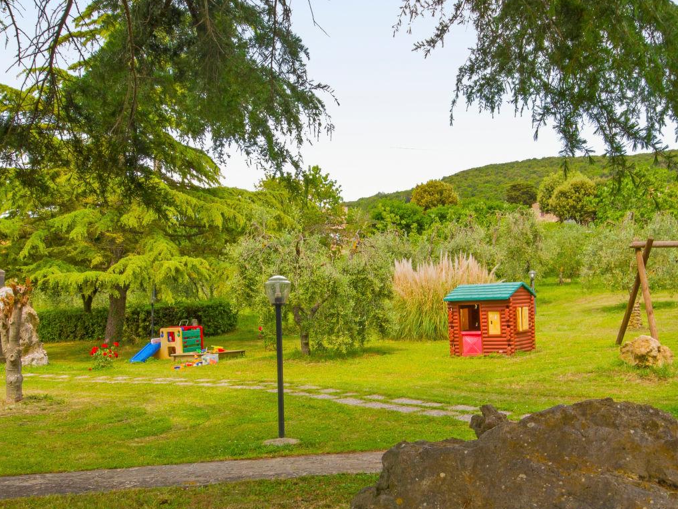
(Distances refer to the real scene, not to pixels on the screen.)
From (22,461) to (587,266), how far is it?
21616 millimetres

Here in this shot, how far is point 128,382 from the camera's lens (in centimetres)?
1515

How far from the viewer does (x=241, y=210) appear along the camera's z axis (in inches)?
849

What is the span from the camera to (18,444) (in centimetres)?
890

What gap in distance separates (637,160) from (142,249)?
18639 millimetres

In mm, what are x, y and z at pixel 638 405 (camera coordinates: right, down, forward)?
(1557, 788, 3714)

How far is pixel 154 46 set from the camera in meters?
4.77

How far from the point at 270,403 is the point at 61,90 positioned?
7.33 m

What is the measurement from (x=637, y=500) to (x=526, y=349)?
1479 cm

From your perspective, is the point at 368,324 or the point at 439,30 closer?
the point at 439,30

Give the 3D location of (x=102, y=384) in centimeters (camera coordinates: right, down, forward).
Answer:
(-473, 265, 1502)

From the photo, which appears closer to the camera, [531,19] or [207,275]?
[531,19]

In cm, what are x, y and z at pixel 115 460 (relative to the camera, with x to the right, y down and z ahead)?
(-232, 216, 771)

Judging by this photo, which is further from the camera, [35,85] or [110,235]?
[110,235]

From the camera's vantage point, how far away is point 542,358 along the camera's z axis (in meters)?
15.8

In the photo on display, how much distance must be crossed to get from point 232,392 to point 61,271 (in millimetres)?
9661

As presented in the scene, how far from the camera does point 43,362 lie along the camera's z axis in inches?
776

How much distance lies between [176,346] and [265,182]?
1452 centimetres

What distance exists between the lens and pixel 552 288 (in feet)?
116

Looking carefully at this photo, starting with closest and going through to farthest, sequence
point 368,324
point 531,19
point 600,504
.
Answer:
1. point 600,504
2. point 531,19
3. point 368,324

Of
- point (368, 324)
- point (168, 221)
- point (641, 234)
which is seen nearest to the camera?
point (168, 221)

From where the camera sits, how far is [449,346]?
759 inches

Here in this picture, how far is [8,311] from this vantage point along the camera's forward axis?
1317 cm
